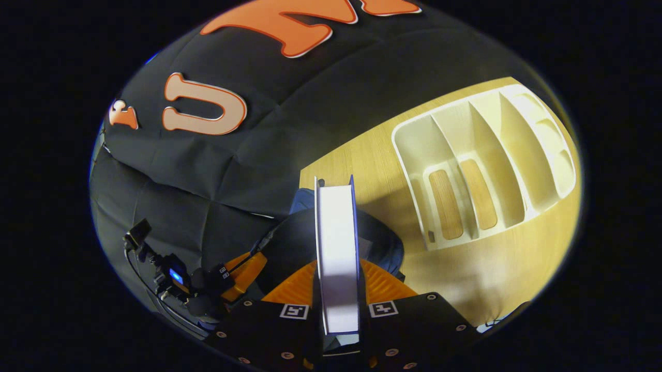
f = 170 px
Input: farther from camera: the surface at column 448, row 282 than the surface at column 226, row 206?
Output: No
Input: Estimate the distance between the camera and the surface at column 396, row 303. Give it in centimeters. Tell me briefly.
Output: Maybe 6.2 centimeters.
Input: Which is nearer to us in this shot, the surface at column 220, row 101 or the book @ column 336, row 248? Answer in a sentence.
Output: That's the book @ column 336, row 248.
